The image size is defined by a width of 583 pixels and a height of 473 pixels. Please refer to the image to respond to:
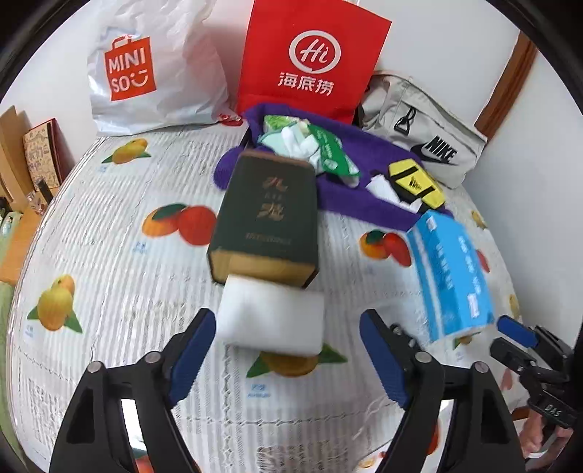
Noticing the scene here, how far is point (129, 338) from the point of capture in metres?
0.145

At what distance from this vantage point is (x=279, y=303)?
16.5 centimetres

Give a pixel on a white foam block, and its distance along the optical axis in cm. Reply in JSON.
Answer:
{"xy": [271, 314], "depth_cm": 16.0}

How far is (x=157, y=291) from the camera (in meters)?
0.173

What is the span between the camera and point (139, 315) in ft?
0.518

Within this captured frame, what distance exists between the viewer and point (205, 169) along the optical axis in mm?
265

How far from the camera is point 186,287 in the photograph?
184 mm

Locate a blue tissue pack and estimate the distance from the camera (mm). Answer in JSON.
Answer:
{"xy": [452, 273], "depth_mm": 198}

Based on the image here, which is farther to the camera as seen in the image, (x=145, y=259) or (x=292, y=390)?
(x=145, y=259)

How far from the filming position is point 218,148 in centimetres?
29.4

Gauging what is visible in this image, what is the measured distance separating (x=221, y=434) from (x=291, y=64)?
0.481m

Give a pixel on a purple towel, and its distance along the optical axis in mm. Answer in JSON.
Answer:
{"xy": [349, 203], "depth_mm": 258}

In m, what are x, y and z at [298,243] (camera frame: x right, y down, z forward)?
(0.008, -0.007, 0.159)

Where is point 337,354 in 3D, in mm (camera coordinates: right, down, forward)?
(45, 91, 182)

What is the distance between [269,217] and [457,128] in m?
0.502

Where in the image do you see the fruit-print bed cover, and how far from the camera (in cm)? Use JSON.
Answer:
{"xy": [120, 276], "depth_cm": 16.9}

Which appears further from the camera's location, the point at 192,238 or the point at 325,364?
the point at 192,238

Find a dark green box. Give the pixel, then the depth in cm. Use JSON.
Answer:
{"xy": [266, 225], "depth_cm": 15.9}

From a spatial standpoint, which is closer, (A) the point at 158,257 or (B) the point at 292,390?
(B) the point at 292,390

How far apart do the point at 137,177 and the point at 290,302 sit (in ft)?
0.820

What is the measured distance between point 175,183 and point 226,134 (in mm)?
136

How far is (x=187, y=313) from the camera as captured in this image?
172 millimetres
